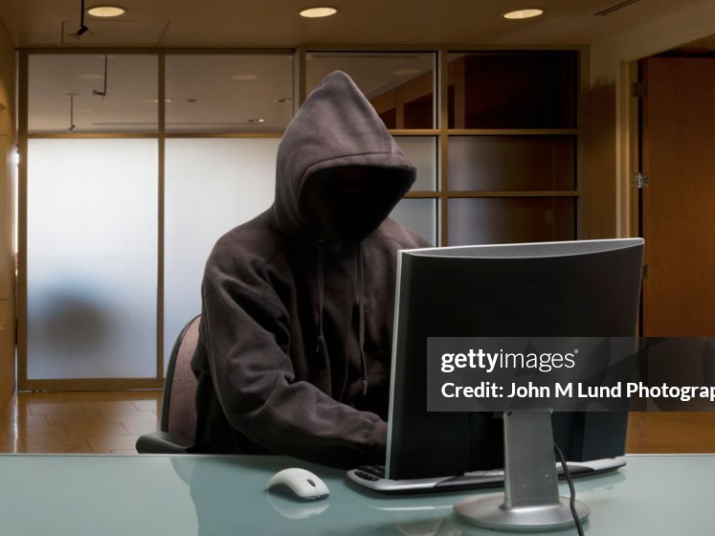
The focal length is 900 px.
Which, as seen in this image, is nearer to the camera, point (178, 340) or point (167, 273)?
point (178, 340)

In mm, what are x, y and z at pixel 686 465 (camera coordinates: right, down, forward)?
(656, 394, 1818)

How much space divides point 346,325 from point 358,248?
0.20 metres

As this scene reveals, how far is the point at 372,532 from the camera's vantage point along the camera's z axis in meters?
1.32

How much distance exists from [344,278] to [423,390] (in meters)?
0.70

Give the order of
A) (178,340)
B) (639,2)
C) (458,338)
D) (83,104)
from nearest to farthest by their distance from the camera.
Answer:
(458,338) < (178,340) < (639,2) < (83,104)

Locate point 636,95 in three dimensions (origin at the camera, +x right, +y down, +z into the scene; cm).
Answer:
(212, -131, 687)

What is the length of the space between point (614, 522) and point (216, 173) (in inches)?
248

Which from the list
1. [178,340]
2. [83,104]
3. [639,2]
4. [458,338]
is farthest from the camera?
[83,104]

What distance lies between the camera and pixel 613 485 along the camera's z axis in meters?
1.64

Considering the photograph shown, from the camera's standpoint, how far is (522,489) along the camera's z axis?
1.38 metres

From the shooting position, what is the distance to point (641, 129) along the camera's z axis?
6.84 metres

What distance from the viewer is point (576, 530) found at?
1.37 metres

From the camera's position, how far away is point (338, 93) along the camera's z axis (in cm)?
197

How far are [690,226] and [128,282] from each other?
14.5ft

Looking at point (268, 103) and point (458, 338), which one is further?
point (268, 103)

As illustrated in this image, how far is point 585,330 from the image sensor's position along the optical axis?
1349 mm

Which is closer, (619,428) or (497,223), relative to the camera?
(619,428)

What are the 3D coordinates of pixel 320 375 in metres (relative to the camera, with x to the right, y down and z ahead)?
(-0.08, 0.23, 1.93)

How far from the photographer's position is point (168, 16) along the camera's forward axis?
20.2 ft

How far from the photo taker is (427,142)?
7.30m

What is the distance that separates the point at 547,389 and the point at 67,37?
6.26m

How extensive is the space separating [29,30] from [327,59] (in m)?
2.28
